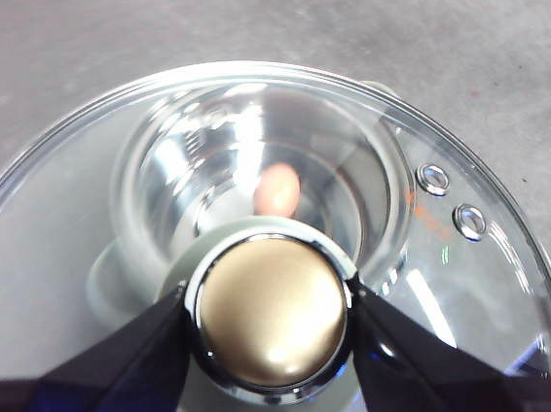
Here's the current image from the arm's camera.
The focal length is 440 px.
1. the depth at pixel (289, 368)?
103 mm
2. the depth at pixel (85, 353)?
89 mm
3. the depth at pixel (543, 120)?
575 mm
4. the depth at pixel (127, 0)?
638 mm
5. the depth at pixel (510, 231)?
195 mm
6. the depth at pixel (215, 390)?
120 mm
